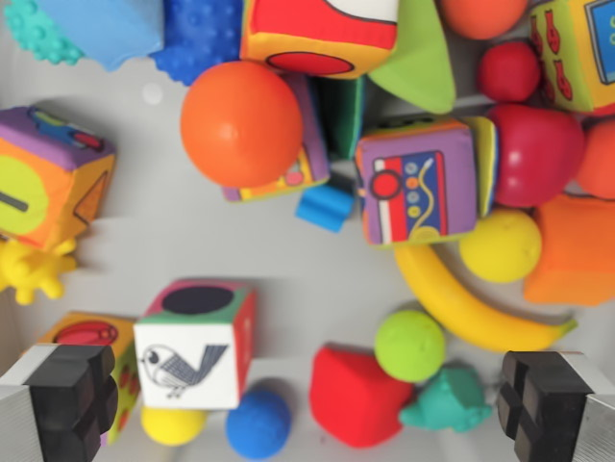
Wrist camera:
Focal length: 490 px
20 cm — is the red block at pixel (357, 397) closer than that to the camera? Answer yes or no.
no
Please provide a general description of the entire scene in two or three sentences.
The photograph shows a collection of brightly coloured toys seen from above, including patterned soft cubes, balls and a yellow banana. They are scattered around the edges and across the middle of a light grey area. Dark gripper fingers are visible at the lower left and lower right.
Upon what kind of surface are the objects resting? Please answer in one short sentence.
The objects are resting on a plain, light grey surface.
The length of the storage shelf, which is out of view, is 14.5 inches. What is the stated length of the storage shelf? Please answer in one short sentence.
The stated length of the storage shelf is 14.5 inches.
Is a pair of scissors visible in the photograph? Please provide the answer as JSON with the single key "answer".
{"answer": "no"}
